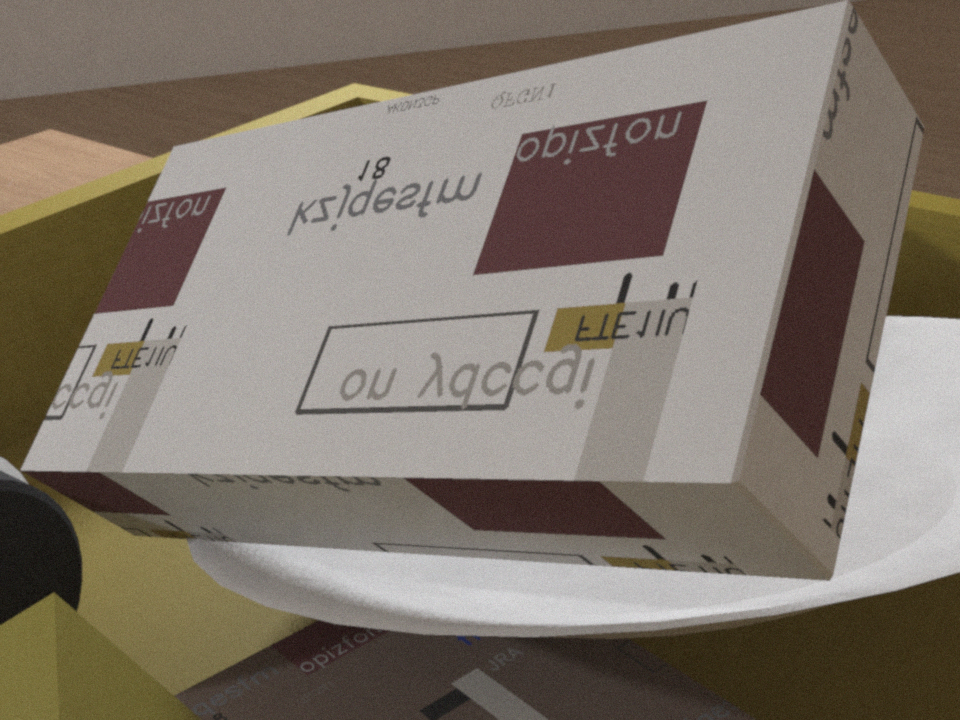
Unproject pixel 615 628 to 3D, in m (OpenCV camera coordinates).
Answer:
(0.023, 0.045, 0.235)

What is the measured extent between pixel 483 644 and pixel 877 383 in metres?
0.149

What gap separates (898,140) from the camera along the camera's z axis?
248 mm

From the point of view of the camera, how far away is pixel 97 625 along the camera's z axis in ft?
1.248

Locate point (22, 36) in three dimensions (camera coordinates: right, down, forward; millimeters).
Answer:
(-1033, -730, 3161)

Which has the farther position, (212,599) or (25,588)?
(212,599)

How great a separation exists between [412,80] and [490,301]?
3.070 metres

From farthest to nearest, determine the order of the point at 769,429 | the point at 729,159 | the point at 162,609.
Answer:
the point at 162,609 > the point at 729,159 > the point at 769,429

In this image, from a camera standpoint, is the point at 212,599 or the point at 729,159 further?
the point at 212,599

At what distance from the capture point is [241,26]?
3.308m

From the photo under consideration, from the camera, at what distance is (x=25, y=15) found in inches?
123.76

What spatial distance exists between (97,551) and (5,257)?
104 mm

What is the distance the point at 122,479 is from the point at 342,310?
0.207 ft

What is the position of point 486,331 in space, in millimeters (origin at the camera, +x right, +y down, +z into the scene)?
(1, -5, 246)

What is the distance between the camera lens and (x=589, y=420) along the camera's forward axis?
22.1 cm

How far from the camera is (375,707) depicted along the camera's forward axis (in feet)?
0.991

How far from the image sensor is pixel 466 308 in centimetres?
25.3

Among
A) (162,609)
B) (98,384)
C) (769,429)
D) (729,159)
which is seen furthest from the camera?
(162,609)

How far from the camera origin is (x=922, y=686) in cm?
34.9

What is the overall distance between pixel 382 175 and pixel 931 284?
0.229 metres

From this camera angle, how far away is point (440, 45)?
3.485 m
